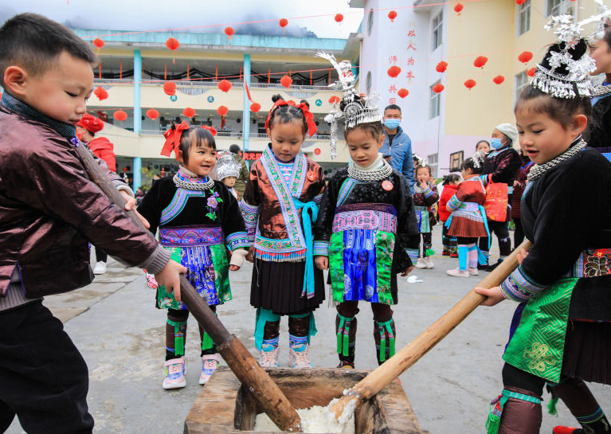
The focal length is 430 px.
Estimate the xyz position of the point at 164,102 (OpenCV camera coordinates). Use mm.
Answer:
(-7495, -6097, 22473)

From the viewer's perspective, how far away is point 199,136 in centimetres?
253

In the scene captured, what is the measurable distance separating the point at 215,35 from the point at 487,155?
2069 centimetres

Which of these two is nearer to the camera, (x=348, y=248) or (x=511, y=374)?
(x=511, y=374)

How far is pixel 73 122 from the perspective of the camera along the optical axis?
1442 millimetres

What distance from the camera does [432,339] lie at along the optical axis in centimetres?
152

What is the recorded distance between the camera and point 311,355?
2.85 m

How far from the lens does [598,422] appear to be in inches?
69.1

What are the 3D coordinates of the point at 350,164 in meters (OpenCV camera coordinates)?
(0.26, -0.31, 2.51)

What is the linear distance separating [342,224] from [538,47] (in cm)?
1237

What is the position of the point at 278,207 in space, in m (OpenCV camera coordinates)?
(-0.16, -0.06, 2.46)

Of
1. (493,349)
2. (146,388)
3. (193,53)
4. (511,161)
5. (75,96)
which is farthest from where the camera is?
(193,53)

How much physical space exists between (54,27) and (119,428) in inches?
66.2

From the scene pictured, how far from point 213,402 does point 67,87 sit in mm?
1085

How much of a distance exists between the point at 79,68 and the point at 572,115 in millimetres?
1703

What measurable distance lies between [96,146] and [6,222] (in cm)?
311

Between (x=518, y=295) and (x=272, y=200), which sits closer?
(x=518, y=295)

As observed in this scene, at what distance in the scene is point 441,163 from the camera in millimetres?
14071

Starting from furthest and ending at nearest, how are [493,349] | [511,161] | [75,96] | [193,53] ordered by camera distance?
[193,53], [511,161], [493,349], [75,96]

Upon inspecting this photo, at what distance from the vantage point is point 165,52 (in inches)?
873

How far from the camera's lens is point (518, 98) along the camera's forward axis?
63.1 inches

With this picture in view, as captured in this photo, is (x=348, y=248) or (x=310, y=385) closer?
(x=310, y=385)

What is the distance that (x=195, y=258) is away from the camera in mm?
2467
